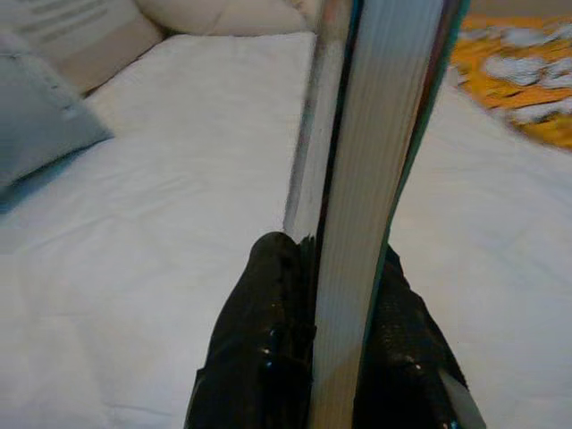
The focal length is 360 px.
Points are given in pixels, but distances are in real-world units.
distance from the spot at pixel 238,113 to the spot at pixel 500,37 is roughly 74.8 cm
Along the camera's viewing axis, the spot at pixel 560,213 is 39.7 cm out.
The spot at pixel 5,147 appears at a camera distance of 38.7 cm.
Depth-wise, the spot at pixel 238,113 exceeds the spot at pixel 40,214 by 21.5 cm.
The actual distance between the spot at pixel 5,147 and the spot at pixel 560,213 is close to 61.0 cm.
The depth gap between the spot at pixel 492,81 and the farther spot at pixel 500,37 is 22.8 cm.
